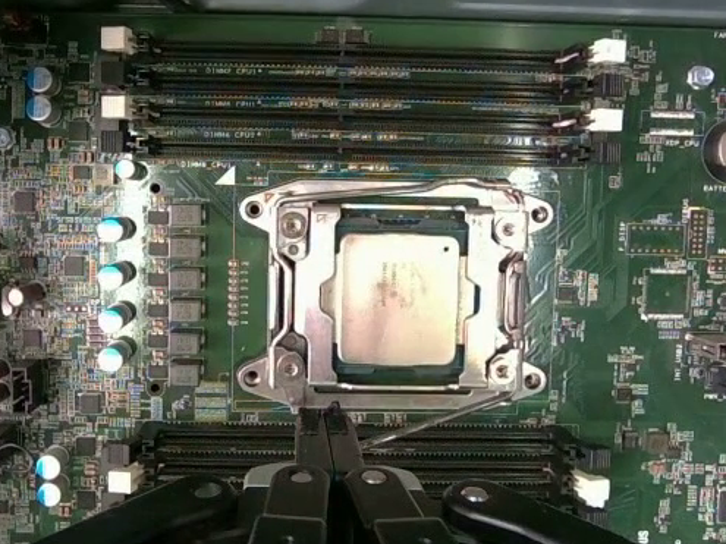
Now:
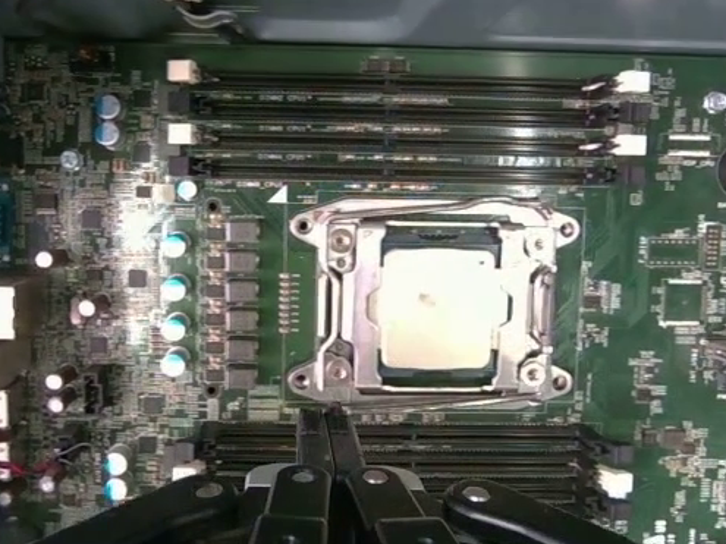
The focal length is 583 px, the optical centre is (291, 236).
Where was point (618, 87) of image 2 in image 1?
[592, 58]
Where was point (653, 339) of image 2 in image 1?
[634, 334]
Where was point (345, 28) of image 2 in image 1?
out of view
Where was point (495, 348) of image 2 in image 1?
[461, 342]
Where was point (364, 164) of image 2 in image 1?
[318, 143]
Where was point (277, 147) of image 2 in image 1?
[224, 124]
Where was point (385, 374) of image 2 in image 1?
[341, 371]
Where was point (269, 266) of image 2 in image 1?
[216, 252]
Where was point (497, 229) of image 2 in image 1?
[464, 213]
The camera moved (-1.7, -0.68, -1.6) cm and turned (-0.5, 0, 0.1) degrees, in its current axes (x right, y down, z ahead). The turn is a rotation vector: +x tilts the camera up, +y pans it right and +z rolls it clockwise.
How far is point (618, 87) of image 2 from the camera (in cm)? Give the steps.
Match in image 1: (592, 58)
Lens distortion: small
Without the rotation = (592, 58) rotated by (0.5, 0, -0.1) degrees = (593, 52)
Shift in y = 52 - 87 = -35 px
Pixels from centre = 52 - 236 = -184 px
Depth = (focal length * move down - pixels from centre * move ahead) / shift = (583 * (-0.68) - (-184) * (-1.6)) / (-35) = (-396.44 - 294.4) / (-35) = -690.84 / (-35) = 19.7 cm
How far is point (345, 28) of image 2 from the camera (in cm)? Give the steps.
Match in image 1: out of view, so can't triangulate
Estimated depth: about 19.6 cm
